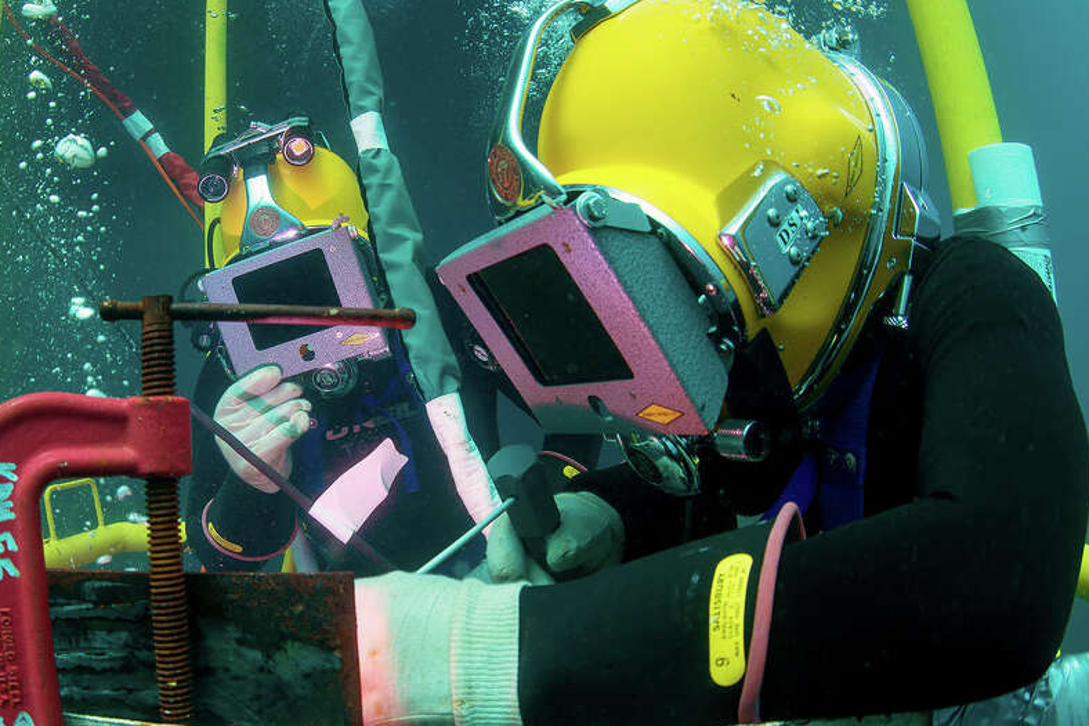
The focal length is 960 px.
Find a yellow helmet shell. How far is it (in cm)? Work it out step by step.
Pixel: (720, 144)
Opposite edges: (601, 21), (879, 293)
Apparent span = √((879 - 601)² + (293 - 21)²) = 389 px
Physical span ≈ 33.5 cm
Depth = focal length · physical span / apparent span = 960 · 33.5 / 389 = 82.7 cm
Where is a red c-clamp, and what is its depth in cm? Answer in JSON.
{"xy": [25, 621], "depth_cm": 59.3}
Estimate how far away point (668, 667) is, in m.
0.633
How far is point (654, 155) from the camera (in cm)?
81.3
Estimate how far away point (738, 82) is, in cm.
81.1
